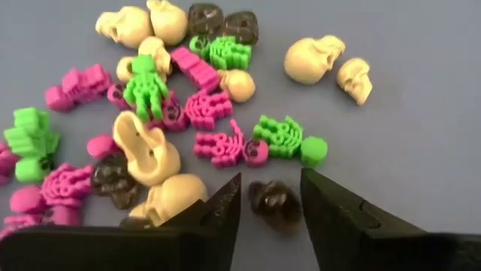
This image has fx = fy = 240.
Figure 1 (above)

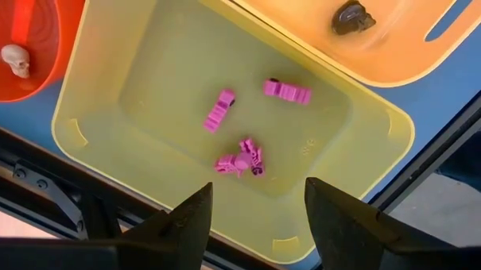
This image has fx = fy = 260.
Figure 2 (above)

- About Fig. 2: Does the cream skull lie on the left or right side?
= left
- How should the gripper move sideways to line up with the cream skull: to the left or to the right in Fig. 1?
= right
